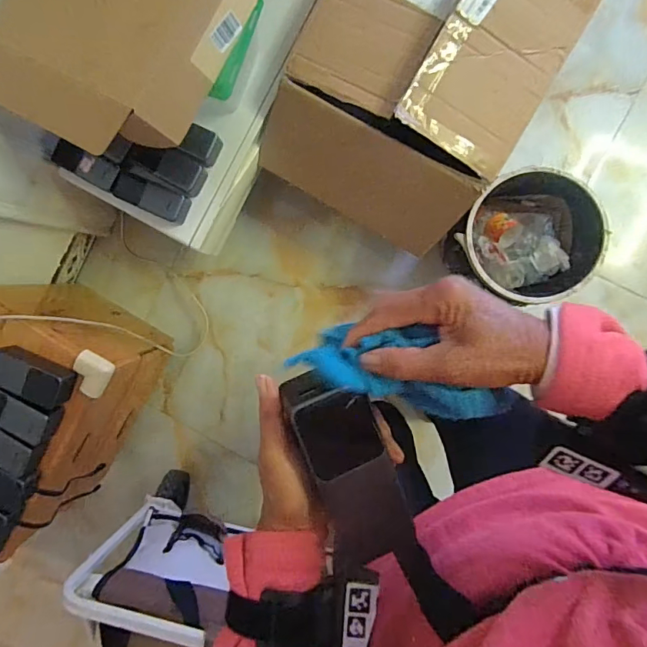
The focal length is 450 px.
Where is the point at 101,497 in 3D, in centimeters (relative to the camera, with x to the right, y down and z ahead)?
(-65.8, 50.1, 129.2)

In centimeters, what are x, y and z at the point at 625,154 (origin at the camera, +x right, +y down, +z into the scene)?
(69.5, -40.5, 110.6)

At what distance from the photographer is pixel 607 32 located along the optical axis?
1.040 metres

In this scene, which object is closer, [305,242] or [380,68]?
[380,68]

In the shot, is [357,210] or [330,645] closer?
[330,645]

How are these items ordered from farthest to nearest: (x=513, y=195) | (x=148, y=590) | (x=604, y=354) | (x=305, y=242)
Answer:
(x=305, y=242), (x=513, y=195), (x=148, y=590), (x=604, y=354)

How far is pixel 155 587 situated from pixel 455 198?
803 mm

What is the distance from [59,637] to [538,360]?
1.645m

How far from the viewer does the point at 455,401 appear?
11.91 inches

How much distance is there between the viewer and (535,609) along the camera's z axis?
0.265 meters

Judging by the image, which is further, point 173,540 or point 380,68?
point 173,540

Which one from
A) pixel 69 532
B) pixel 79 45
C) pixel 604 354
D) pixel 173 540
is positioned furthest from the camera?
pixel 69 532

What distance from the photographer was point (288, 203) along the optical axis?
1.081 m

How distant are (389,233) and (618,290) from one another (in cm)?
60.0

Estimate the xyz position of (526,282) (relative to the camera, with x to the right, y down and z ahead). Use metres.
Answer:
(0.398, -0.090, 0.949)

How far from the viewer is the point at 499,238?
94.1 centimetres

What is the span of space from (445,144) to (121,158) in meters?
0.559

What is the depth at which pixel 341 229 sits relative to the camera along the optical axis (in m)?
1.106

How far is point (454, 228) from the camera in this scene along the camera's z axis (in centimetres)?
83.9

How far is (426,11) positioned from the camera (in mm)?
710

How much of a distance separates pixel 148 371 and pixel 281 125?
1.996ft

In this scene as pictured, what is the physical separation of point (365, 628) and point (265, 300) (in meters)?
0.865

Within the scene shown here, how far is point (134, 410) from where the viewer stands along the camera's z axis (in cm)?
103.6
